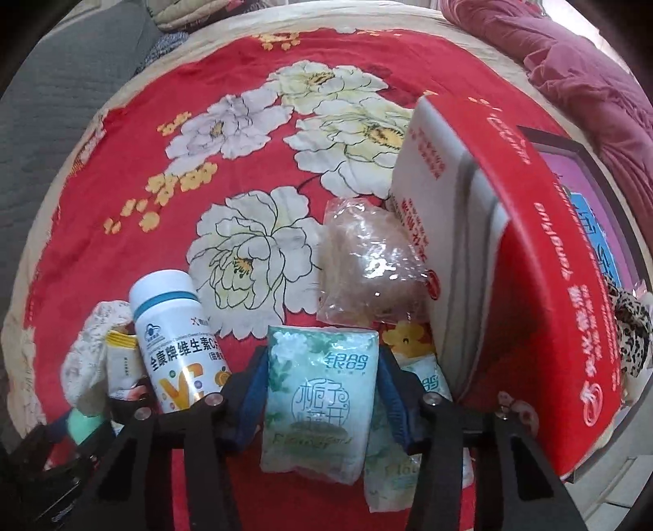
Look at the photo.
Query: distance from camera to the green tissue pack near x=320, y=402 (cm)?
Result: I'd say 9.7cm.
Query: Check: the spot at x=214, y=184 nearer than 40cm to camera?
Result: Yep
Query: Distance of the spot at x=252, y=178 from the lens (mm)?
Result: 184mm.
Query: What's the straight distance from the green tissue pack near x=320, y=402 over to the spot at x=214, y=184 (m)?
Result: roughly 0.189m
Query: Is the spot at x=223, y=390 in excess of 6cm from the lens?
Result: Yep
